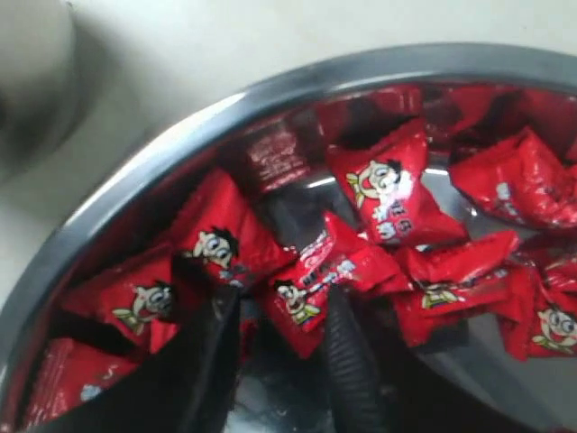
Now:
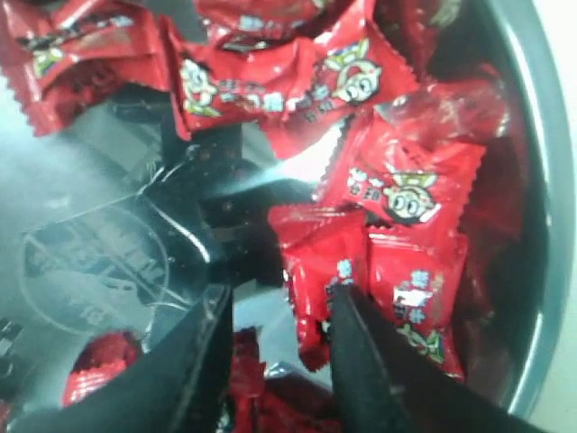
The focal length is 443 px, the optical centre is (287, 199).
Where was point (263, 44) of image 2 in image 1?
out of view
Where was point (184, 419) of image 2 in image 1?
on the gripper
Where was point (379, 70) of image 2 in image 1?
out of view
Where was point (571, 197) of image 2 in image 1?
out of view
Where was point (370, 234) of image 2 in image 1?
out of view
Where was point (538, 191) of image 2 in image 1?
out of view
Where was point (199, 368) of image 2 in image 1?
on the gripper
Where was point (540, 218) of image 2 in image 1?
out of view
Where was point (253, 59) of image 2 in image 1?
out of view
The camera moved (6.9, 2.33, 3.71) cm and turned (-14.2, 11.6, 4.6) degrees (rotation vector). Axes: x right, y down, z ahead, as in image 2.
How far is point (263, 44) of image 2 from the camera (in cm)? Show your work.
In image 1: out of view, so can't triangulate
Depth by eye ≈ 10.1 cm
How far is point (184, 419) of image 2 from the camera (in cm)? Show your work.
In image 1: it moves with the camera, so can't triangulate
Depth by eye ≈ 6.4 cm
